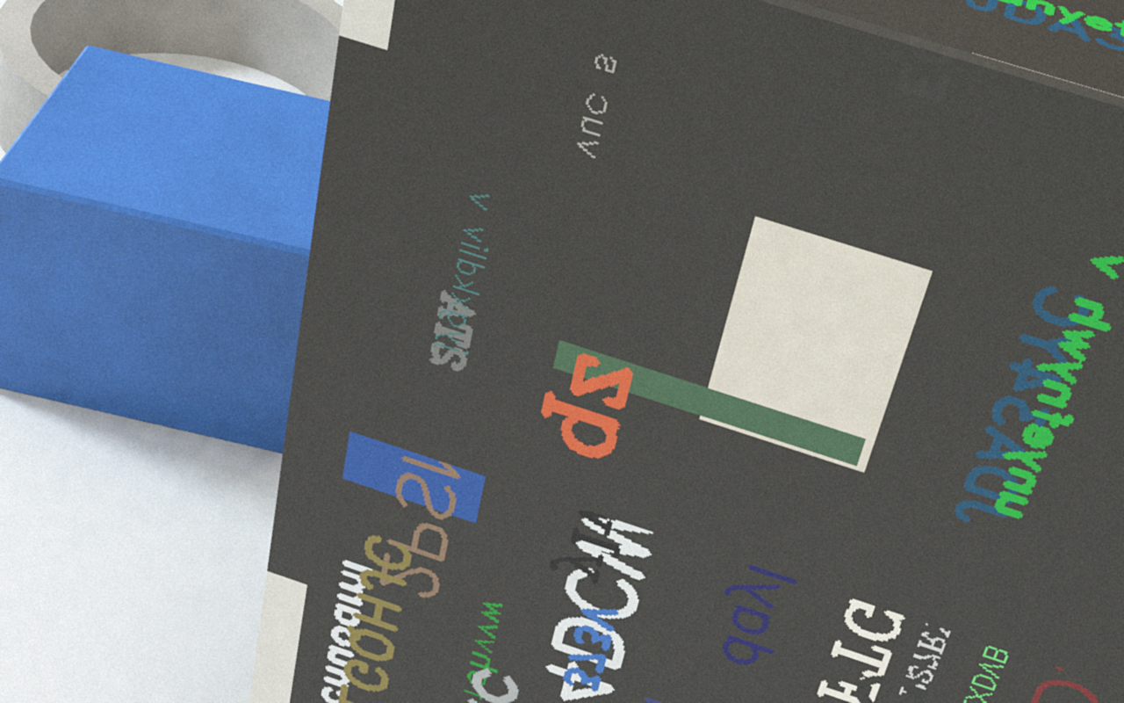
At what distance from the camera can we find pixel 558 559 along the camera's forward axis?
284mm

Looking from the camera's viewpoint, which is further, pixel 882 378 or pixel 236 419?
pixel 236 419

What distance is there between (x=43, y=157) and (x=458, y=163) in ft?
0.550

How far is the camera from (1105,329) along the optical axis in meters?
0.243

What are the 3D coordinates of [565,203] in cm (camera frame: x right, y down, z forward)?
(0.0, -1.8, 25.5)

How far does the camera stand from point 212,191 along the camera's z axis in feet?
1.313

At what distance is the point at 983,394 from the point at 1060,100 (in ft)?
0.130

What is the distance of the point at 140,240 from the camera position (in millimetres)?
393

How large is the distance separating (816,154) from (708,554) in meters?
0.061

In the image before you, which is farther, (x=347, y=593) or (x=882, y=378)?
(x=347, y=593)

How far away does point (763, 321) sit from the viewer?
0.255 meters

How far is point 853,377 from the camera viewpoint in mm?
256

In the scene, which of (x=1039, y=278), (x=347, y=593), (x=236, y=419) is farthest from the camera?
(x=236, y=419)

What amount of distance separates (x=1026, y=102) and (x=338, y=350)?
3.81 inches

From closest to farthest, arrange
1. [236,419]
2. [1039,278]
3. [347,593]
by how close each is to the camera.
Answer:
[1039,278] → [347,593] → [236,419]

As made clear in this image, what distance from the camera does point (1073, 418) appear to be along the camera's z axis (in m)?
0.250

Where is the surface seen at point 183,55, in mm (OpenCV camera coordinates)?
(-98, -77, 543)

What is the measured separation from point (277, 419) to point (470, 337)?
15.0 centimetres

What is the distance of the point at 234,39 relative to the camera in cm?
54.1

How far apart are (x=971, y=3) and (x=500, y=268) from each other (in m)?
0.066

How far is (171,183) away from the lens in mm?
400

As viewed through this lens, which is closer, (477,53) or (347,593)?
(477,53)

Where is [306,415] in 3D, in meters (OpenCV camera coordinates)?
(-0.035, 0.009, 0.283)
